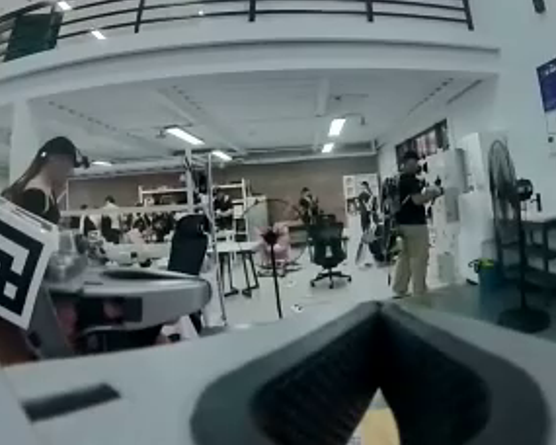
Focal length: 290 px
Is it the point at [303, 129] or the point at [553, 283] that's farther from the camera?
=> the point at [303, 129]
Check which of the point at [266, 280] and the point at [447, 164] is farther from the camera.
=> the point at [266, 280]
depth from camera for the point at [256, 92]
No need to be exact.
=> 375 centimetres
